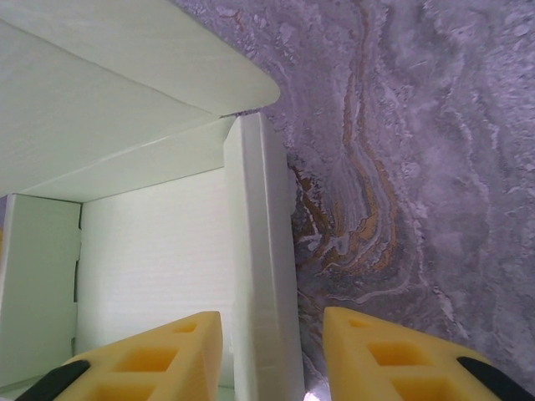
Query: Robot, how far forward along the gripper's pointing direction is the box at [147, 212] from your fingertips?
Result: Around 7.6 centimeters.
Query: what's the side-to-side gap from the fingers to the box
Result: Left by 6.1 centimeters.
